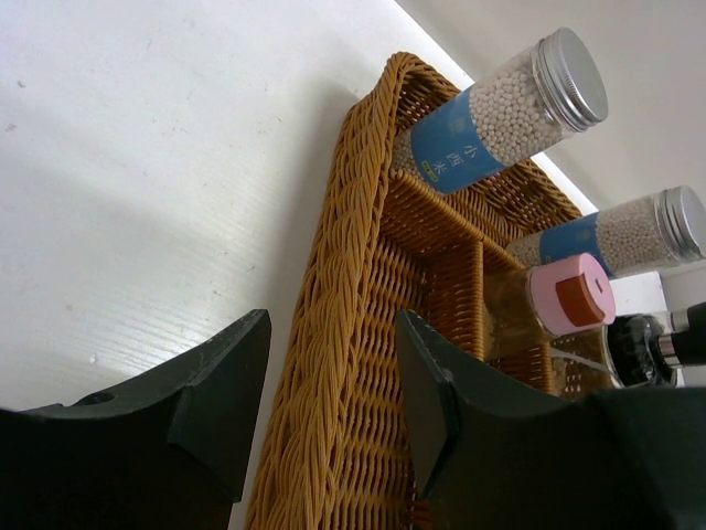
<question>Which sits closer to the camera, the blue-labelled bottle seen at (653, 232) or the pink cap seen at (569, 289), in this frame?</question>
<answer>pink cap</answer>
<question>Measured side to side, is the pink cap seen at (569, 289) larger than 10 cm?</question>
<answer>no</answer>
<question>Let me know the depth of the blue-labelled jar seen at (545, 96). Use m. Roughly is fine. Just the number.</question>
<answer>0.23</answer>
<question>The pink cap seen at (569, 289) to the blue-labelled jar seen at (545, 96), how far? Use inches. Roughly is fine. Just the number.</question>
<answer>4</answer>
